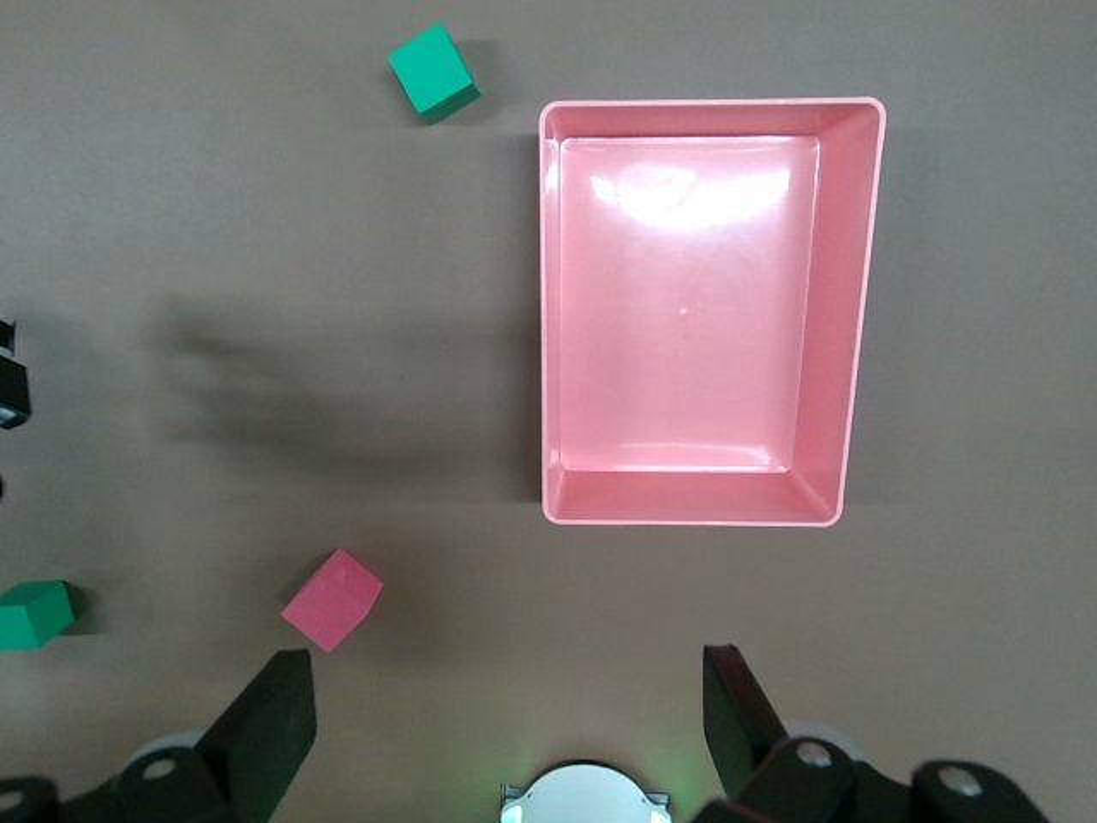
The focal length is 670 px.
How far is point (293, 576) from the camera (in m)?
0.69
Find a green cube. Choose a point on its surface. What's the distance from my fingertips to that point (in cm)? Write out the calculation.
Where the fingertips would meet: at (508, 655), depth ≈ 16.4 cm
Green cube: at (429, 64), depth ≈ 50.6 cm
Ahead = object depth - fingertip depth = 50.6 - 16.4 = 34.2 cm
Right of the fingertips ≈ -8.4 cm
Down from the fingertips ≈ -32.8 cm
Distance = √(ahead² + right² + down²) = √(34.2² + (-8.4)² + (-32.8)²) = 48.1 cm
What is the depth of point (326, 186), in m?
0.58
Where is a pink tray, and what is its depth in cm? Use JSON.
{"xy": [707, 223], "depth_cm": 57.3}
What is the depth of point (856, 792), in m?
0.10
